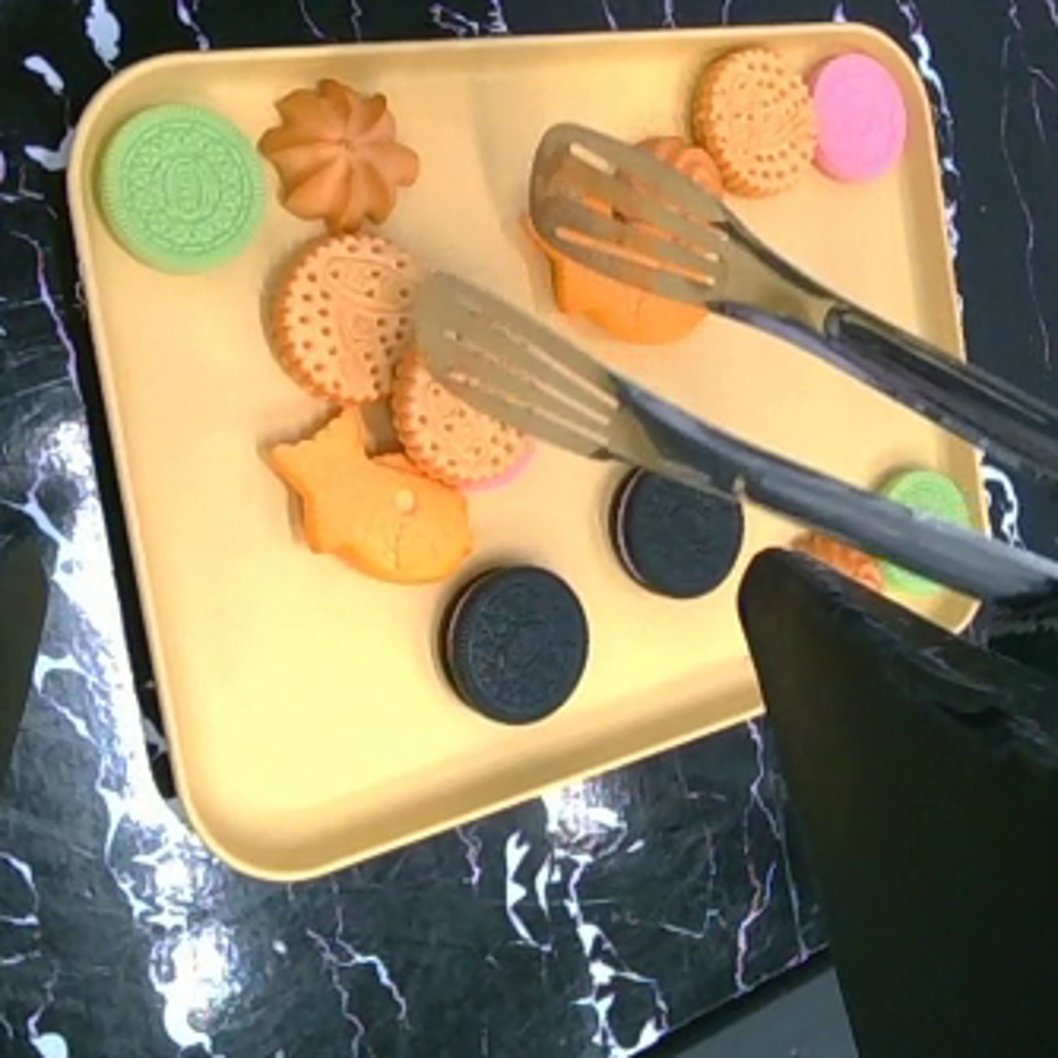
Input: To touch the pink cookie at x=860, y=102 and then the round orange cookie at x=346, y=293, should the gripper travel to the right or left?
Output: left
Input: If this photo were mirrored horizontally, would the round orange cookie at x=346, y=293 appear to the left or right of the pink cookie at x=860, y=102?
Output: right
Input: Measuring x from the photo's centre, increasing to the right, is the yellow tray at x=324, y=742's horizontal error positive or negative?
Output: negative
